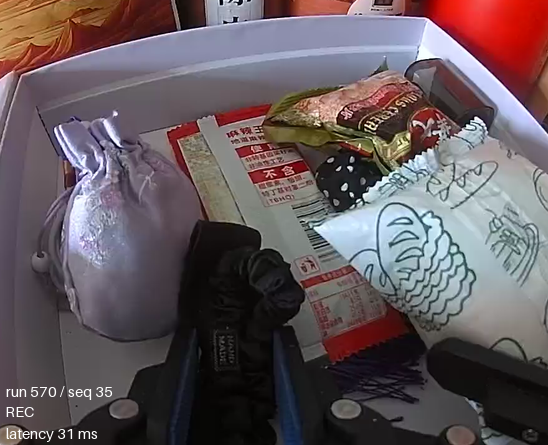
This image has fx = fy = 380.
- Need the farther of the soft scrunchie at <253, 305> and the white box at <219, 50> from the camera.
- The white box
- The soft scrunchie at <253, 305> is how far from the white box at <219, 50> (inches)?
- About 5.0 inches
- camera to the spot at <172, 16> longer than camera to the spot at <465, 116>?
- Yes
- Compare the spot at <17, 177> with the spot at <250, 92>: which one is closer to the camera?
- The spot at <17, 177>
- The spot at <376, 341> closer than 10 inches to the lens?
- Yes
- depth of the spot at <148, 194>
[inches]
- About 4.5 inches
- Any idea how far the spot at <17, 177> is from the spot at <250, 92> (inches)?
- About 5.0 inches
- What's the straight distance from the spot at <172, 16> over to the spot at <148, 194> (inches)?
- About 4.9 inches
